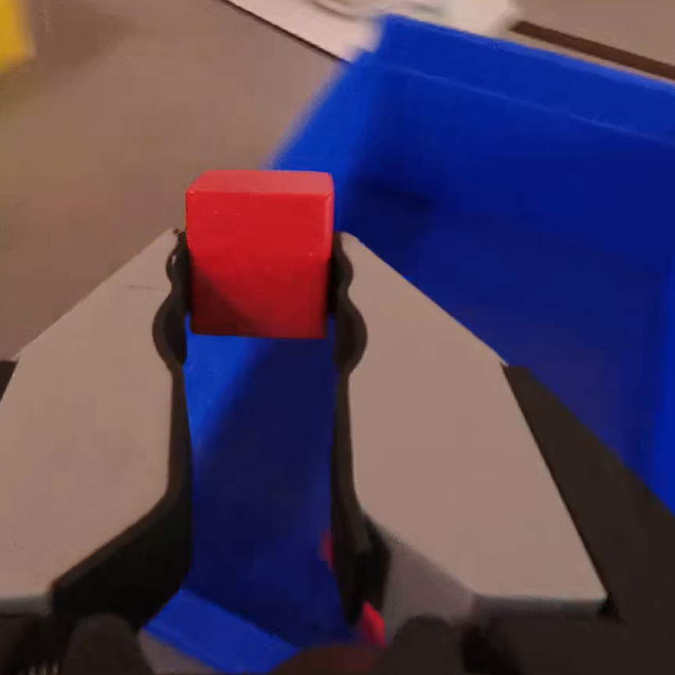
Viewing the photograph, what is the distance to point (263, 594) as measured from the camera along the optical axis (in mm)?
257

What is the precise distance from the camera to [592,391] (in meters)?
0.33

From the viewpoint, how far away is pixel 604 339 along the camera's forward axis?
1.142 ft

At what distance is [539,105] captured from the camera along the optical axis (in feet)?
1.07

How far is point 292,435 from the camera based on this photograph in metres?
0.29

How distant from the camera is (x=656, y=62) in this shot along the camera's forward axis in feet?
1.63

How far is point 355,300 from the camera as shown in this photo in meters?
0.11

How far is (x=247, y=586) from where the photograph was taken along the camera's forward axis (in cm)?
25.7

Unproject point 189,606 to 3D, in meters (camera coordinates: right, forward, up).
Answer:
(-0.050, 0.203, -0.086)

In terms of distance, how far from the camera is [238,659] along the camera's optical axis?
7.76 inches
